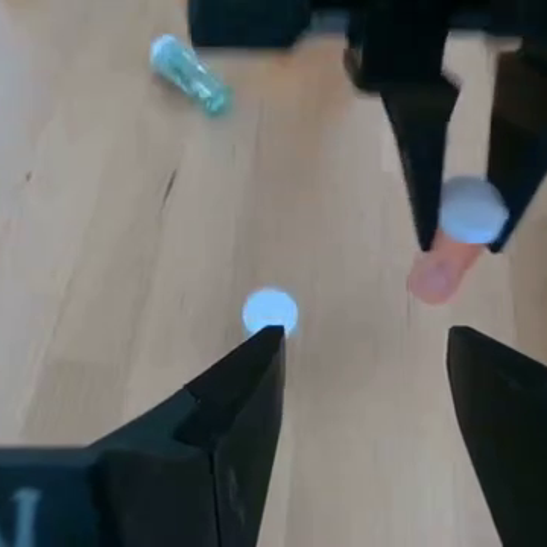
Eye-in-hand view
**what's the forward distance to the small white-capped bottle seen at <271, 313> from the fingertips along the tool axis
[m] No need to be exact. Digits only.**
0.12

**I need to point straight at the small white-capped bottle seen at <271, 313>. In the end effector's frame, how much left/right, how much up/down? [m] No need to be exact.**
0.03 to the left, 0.05 down

